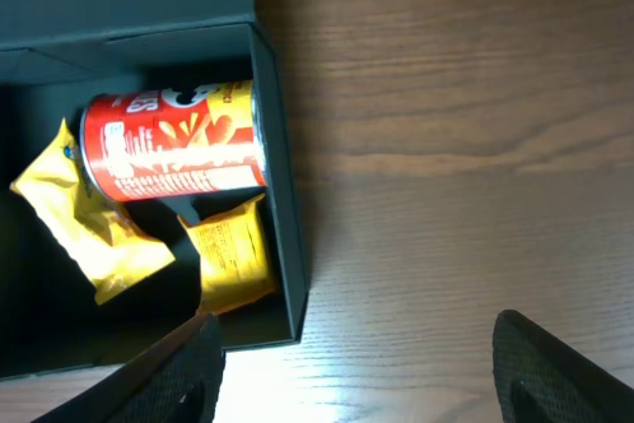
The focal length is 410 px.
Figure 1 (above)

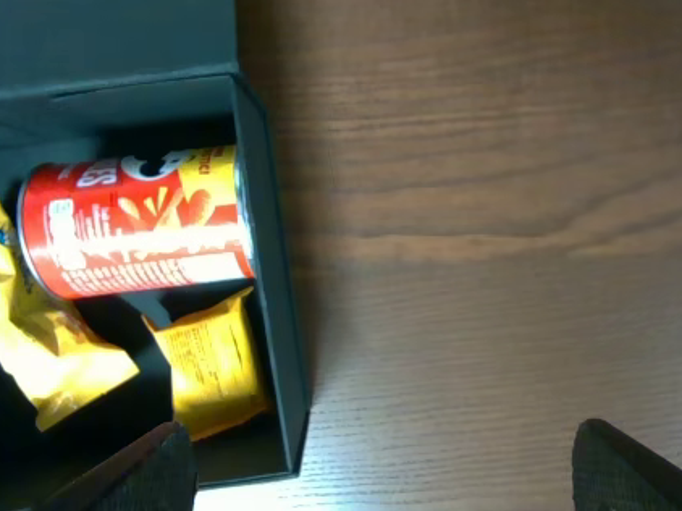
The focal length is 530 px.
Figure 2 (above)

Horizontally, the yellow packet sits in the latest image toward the left.
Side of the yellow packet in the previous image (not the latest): left.
